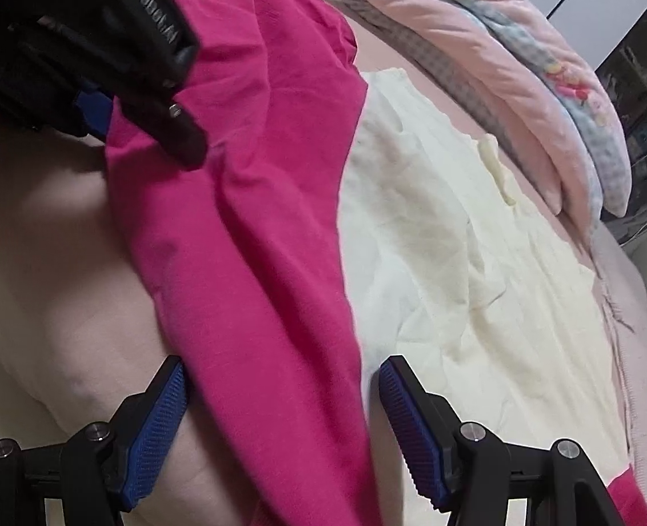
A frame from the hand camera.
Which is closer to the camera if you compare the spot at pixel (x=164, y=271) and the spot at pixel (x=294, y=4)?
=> The spot at pixel (x=164, y=271)
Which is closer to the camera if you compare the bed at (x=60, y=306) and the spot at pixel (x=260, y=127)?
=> The bed at (x=60, y=306)
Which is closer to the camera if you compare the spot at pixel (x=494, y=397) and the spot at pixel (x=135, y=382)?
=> The spot at pixel (x=135, y=382)
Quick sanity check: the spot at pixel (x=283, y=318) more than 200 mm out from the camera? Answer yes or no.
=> No
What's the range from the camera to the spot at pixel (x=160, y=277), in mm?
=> 117 mm
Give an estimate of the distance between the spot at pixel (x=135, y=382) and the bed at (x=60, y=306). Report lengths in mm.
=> 41 mm
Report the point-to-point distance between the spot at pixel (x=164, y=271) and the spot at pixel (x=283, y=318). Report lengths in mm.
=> 47 mm
